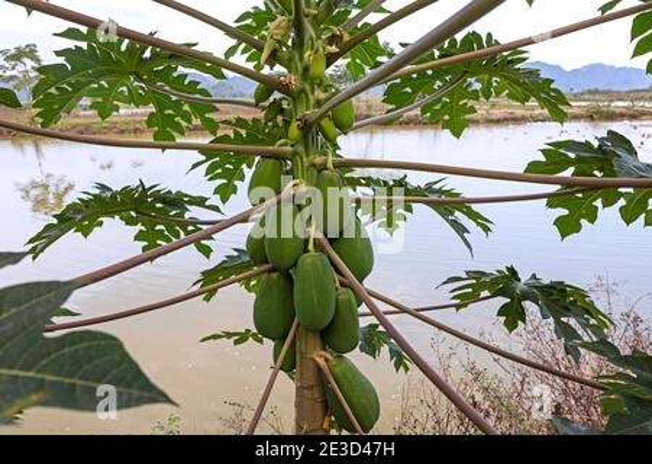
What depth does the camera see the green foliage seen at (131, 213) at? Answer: 242 cm.
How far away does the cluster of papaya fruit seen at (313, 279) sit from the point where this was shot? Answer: 179 cm.
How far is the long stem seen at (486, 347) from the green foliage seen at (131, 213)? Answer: 105 cm.
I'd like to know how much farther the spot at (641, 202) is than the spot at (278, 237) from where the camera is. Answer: 45 cm.
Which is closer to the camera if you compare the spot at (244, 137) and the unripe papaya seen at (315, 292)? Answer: The unripe papaya seen at (315, 292).
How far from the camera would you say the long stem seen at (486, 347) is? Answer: 202 cm.
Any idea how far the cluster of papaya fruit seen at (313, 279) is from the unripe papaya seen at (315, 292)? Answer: 3 cm.
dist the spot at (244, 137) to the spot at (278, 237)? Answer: 56 cm.
